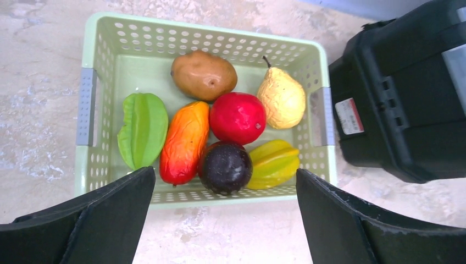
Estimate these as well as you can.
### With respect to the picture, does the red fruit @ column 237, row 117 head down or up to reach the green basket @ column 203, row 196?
Down

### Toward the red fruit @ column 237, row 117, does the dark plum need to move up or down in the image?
Up

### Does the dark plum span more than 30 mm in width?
Yes

